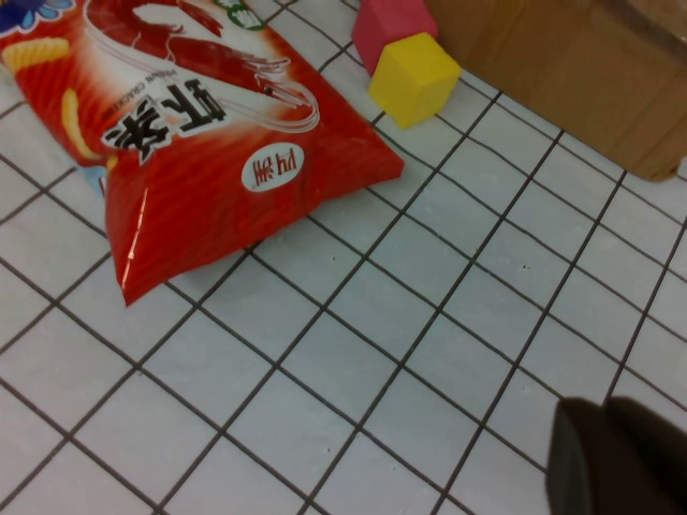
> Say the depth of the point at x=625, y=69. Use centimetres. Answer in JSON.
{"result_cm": 36.5}
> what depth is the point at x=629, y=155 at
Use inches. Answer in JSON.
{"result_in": 16.0}
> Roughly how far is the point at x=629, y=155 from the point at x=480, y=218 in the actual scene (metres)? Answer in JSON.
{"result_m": 0.113}
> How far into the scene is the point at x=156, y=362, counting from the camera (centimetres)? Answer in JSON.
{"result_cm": 28.9}
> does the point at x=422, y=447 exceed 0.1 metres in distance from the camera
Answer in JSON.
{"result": true}
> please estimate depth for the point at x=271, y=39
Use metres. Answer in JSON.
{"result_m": 0.330}
